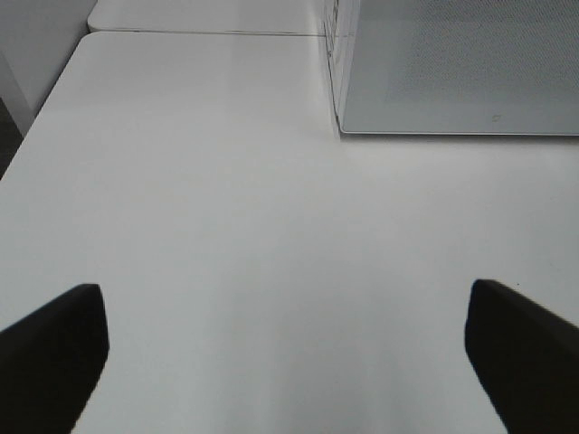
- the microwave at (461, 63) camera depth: 46.2 centimeters
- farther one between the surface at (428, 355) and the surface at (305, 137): The surface at (305, 137)
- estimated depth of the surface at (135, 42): 68.2 centimeters
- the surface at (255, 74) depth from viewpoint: 62.6 centimeters
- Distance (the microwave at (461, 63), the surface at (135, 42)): 47.5 centimeters
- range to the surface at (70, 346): 10.2 centimeters
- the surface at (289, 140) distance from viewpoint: 53.2 centimeters
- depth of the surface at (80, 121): 55.3 centimeters
